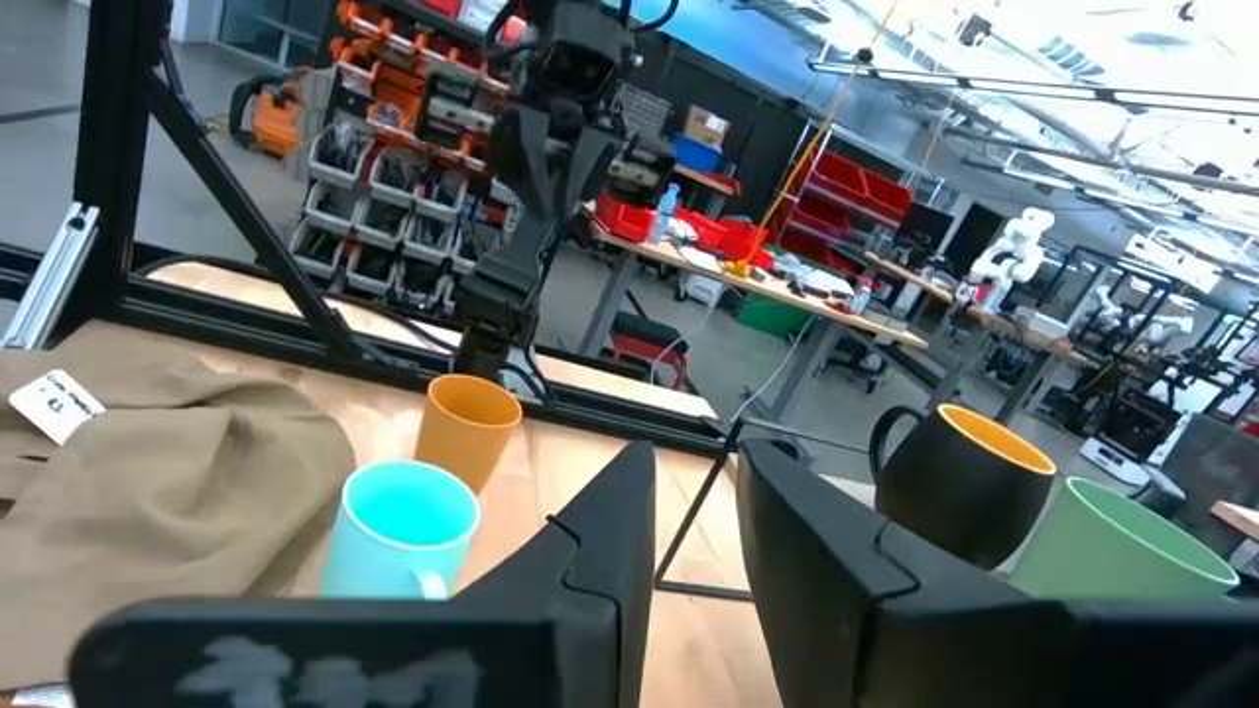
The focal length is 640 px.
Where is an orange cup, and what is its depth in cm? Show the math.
Position in the image: (475, 439)
Edges: (424, 406), (505, 448)
Size in the image = √((505 - 424)² + (448 - 406)²) = 91 px
True size ≈ 7.2 cm
Distance from the camera = focal length · true size / size in the image = 640 · 7.2 / 91 = 50.6 cm
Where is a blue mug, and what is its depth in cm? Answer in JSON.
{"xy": [408, 514], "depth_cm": 43.5}
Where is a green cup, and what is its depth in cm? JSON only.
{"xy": [1108, 551], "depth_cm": 32.8}
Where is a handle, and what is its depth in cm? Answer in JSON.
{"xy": [898, 412], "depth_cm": 53.7}
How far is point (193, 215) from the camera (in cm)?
263.2
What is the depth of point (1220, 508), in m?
2.005
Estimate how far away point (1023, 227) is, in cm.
319.3
